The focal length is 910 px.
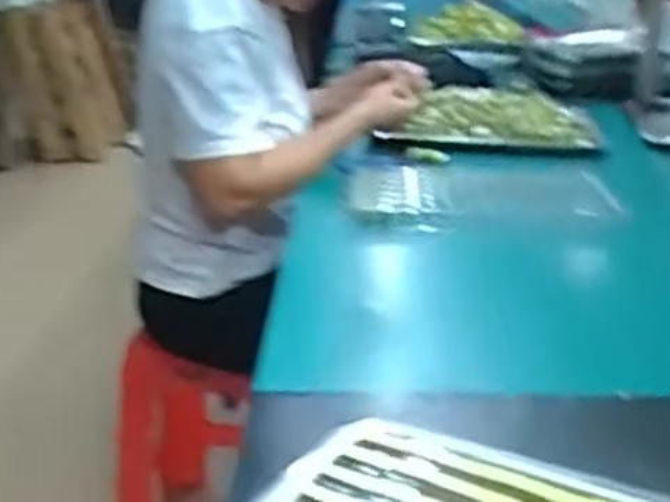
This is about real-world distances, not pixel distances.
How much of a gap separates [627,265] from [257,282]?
504 millimetres

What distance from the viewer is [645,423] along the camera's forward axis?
695 millimetres

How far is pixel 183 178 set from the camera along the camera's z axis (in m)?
1.255

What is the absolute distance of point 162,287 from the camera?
4.220 ft

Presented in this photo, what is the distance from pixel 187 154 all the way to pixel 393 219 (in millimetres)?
331

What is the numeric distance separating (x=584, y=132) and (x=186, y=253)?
63.4 cm

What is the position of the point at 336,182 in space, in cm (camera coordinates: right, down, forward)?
(0.2, -9.3, 123.7)

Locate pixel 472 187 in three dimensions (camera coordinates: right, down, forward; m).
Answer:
(0.168, -0.077, 1.117)

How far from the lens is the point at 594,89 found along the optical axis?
1.629 metres

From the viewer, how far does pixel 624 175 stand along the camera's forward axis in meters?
1.333

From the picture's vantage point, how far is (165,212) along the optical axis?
4.414 ft

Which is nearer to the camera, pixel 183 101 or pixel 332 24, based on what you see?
pixel 183 101

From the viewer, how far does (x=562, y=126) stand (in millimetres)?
1383

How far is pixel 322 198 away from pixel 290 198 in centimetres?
4.5

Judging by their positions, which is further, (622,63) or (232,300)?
(622,63)

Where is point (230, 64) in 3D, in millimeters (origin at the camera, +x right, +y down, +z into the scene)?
(-135, -242, 1185)

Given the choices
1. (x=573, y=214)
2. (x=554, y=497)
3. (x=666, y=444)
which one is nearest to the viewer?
(x=554, y=497)

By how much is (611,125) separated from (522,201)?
0.472 m

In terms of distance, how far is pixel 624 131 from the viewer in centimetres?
146.4

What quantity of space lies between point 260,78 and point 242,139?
0.396ft

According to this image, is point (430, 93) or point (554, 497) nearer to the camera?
point (554, 497)

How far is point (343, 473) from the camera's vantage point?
1.443 ft

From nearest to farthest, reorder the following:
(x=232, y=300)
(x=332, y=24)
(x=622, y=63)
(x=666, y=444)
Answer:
(x=666, y=444)
(x=232, y=300)
(x=622, y=63)
(x=332, y=24)
